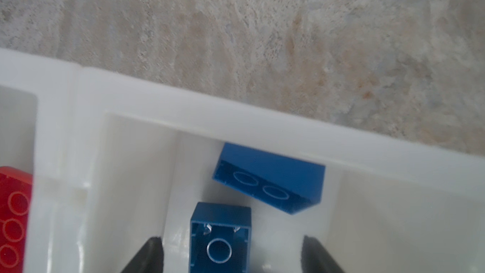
Q1. Reading the image from right to left, which do you come to first, the blue cube located at [220, 223] or the red curved lego located at [1, 257]?
A) the blue cube
B) the red curved lego
A1. A

Q2. Along the image's horizontal, which way should someone push the red curved lego located at [1, 257] to move it toward the blue cube located at [220, 223], right or left?
A) left
B) right
A2. B

